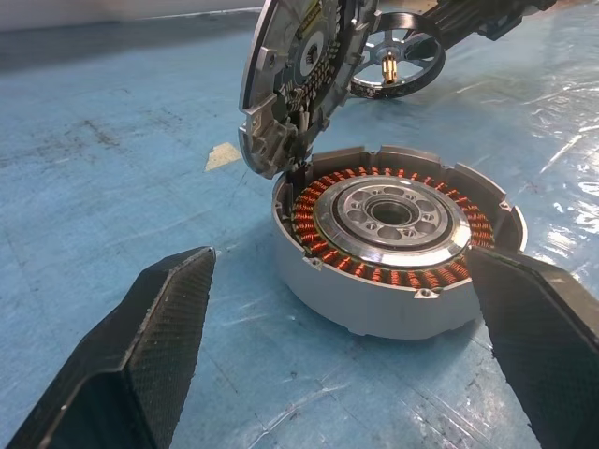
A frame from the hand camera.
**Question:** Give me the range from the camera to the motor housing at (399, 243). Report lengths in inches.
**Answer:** Maybe 5.1 in.

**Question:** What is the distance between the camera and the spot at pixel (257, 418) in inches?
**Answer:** 4.3 in or so.

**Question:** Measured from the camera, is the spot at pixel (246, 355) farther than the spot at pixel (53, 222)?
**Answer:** no

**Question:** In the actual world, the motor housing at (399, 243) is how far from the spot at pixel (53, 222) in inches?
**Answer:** Roughly 6.5 in in a straight line.

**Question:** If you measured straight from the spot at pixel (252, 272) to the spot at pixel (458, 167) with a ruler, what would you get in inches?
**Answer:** Roughly 4.0 in.

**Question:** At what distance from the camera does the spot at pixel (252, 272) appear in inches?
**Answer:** Roughly 6.2 in.

